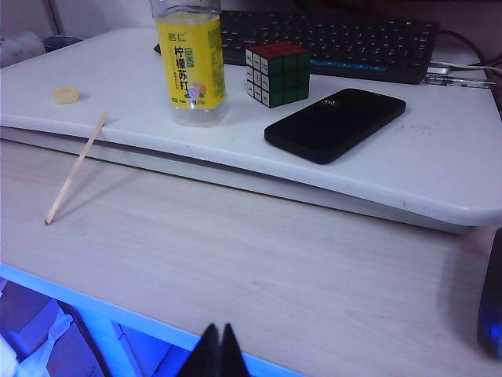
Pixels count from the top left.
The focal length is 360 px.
Input: Give the horizontal offset in the image from the fingertips to the stick. Reply in plain English.
Output: Seen from the wrist camera, the stick is offset from the fingertips by 0.174m to the left.
Input: By how much, and which way, is the dark mouse located at (490, 305) off to the side of the gripper? Reply in plain English.
Output: Compared with the fingertips, the dark mouse located at (490, 305) sits off to the side by 0.152m to the right.
Input: What's the approach distance from the fingertips to the stick? Reply in plain English.
Output: Depth-wise, along the approach, the stick lies in front of the fingers by 0.326m.
